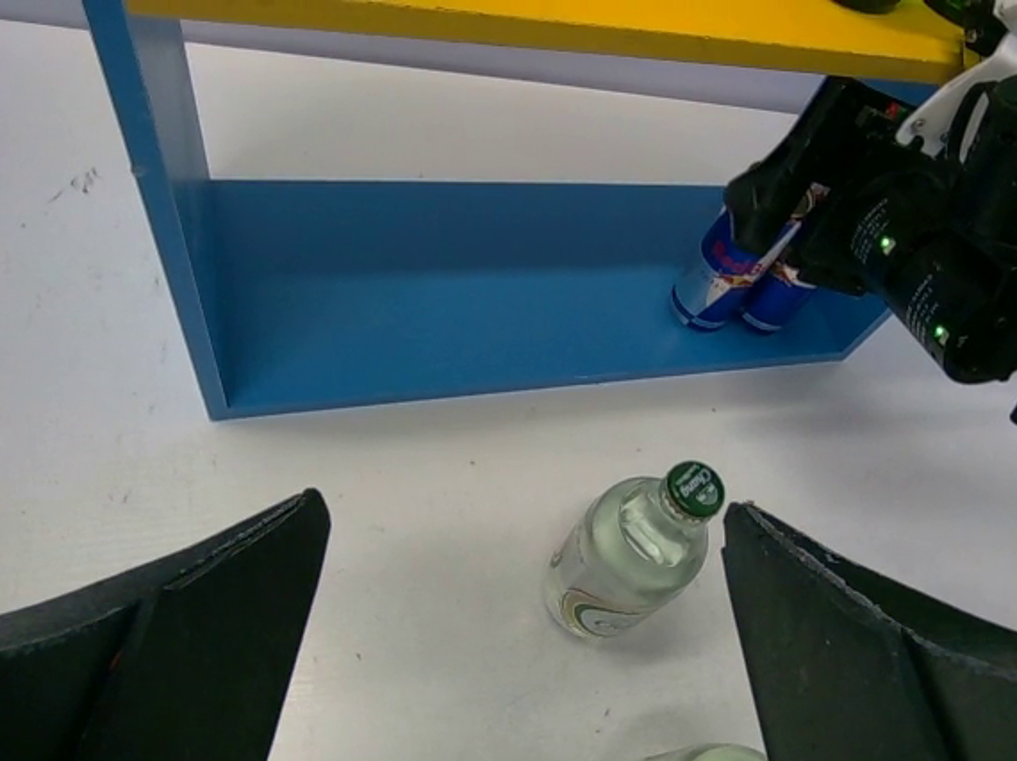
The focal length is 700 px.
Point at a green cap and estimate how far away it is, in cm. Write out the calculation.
Pixel: (693, 482)
Edge pixels: (673, 467), (716, 510)
Apparent size = √((716 - 673)² + (510 - 467)²) = 61 px
Real size ≈ 2.6 cm
Distance from the camera = focal length · real size / apparent size = 700 · 2.6 / 61 = 29.8 cm
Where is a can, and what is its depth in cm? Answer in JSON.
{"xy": [780, 294], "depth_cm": 53.8}
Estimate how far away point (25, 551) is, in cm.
37.4
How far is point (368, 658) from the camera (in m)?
0.39
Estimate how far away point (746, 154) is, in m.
0.72
